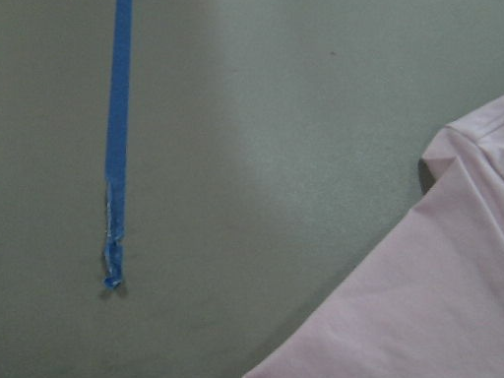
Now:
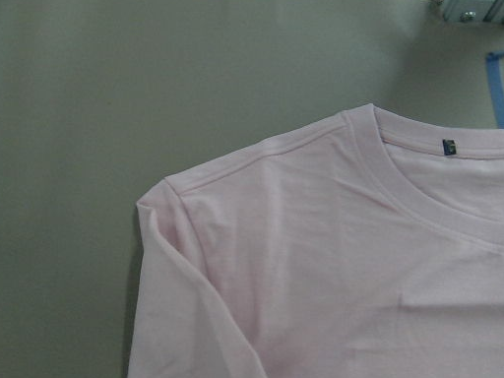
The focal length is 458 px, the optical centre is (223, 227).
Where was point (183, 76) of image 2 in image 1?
[409, 21]
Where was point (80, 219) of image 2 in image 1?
[361, 180]
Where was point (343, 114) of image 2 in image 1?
out of view
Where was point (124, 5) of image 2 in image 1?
out of view
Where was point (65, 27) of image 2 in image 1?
out of view
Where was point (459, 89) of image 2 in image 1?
out of view
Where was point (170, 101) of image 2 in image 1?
[408, 47]
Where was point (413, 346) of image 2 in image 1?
out of view
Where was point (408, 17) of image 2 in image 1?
out of view
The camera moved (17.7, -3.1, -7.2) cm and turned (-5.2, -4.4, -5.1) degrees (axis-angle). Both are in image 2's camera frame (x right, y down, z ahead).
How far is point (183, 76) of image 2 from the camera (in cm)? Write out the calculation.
Same point in image 1: (409, 21)
Lens distortion: small
Without the rotation = (409, 21) rotated by (5.2, 4.4, 5.1) degrees = (483, -19)
Disparity in x = 483 − 183 = 300 px
Pixels from centre = 483 − 223 = 260 px
Depth = (focal length × move right − pixels from centre × move ahead) ÷ disparity = (458 × 17.7 − 260 × (-7.2)) ÷ 300 = (8106.6 − (-1872)) ÷ 300 = 9978.6 ÷ 300 = 33.3 cm
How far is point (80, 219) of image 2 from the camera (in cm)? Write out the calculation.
Same point in image 1: (361, 180)
Lens distortion: small
Without the rotation = (361, 180) rotated by (5.2, 4.4, 5.1) degrees = (408, 150)
Disparity in x = 408 − 80 = 328 px
Pixels from centre = 408 − 223 = 185 px
Depth = (focal length × move right − pixels from centre × move ahead) ÷ disparity = (458 × 17.7 − 185 × (-7.2)) ÷ 328 = (8106.6 − (-1332)) ÷ 328 = 9438.6 ÷ 328 = 28.8 cm
